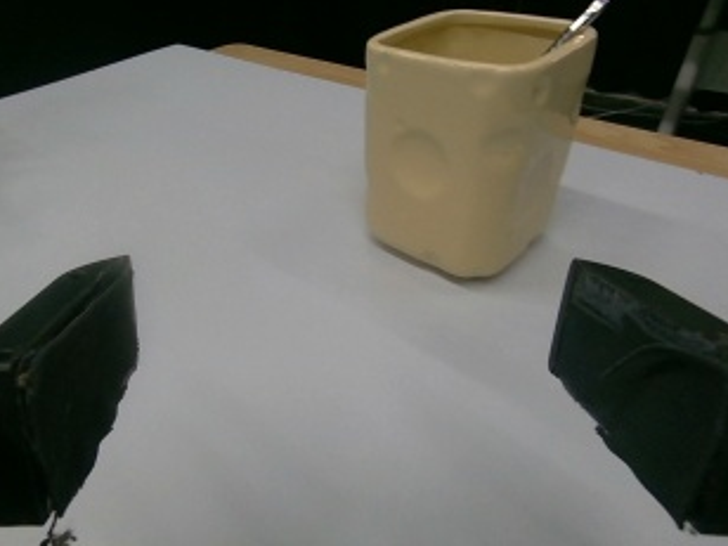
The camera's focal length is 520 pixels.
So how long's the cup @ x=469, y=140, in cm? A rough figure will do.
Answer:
Around 14 centimetres long.
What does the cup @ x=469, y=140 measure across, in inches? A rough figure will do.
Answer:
Best guess: 4 inches.
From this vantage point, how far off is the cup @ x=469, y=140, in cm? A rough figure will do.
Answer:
Close to 21 centimetres.
